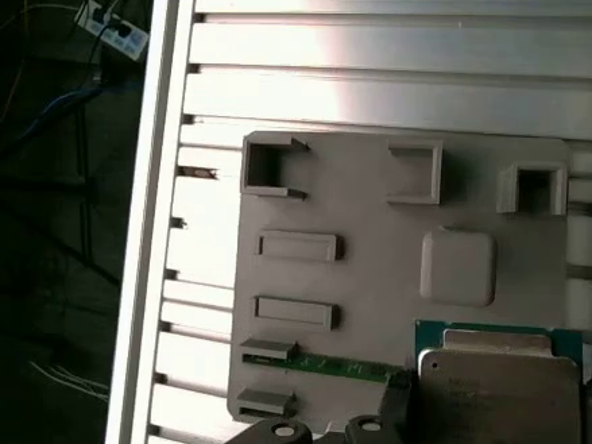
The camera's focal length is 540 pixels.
**Is the cpu at (498,425) at less than 20cm from the camera? Return JSON.**
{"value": true}

**the depth at the spot at (356,33) (cm)? Return JSON.**
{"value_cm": 34.2}

**Depth reading at the spot at (461,265) (cm)? Return JSON.**
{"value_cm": 19.7}

**Note to self: check how much farther the spot at (39,203) is from the camera than the spot at (150,309). I need it in cm. Return JSON.**
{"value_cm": 100.2}

**Depth estimate for the spot at (247,208), please. I need it in cm. Return JSON.**
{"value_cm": 32.7}

**If I drew a straight line from the spot at (247,208) to the cpu at (498,425), how long would it be (cm)? Return JSON.**
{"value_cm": 22.9}

**please estimate depth for the spot at (472,161)
I need it in cm. Return JSON.**
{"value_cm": 30.2}

